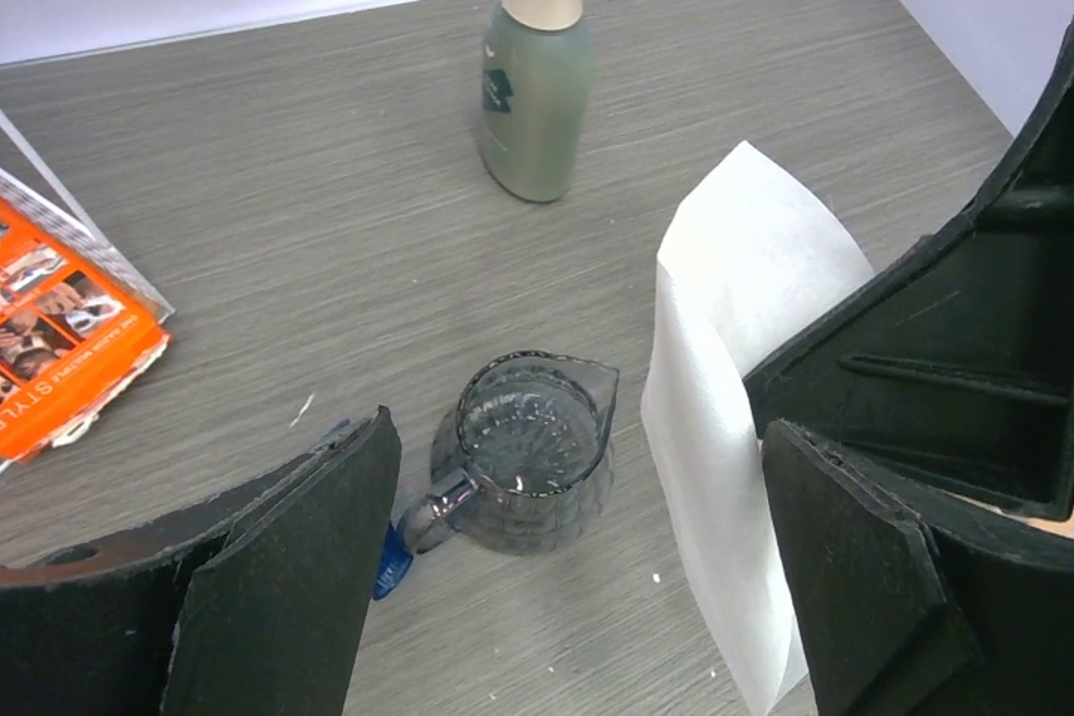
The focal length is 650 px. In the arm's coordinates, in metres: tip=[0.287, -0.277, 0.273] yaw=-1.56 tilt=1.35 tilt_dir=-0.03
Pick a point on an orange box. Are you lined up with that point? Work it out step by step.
Orange box: pixel (69, 313)
Where the gripper would land if lowered vertically: (515, 590)
Gap right in the picture ≈ -0.262 m
Gap up in the picture ≈ 0.137 m
Picture right, in the arm's axes = (cos(yaw), sin(yaw)) = (cos(-1.56), sin(-1.56)) = (0.011, -1.000)
Picture up, in the arm's axes = (-sin(yaw), cos(yaw)) = (1.000, 0.011)
Move = gap right × picture right + gap up × picture up = -0.262 × (0.011, -1.000) + 0.137 × (1.000, 0.011) = (0.134, 0.264) m
New position = tip + move = (0.287, -0.277) + (0.134, 0.264) = (0.421, -0.013) m
Distance to move = √(0.134² + 0.264²) = 0.296 m
Lined up (within 0.02 m)? 0.296 ≥ 0.02, so no
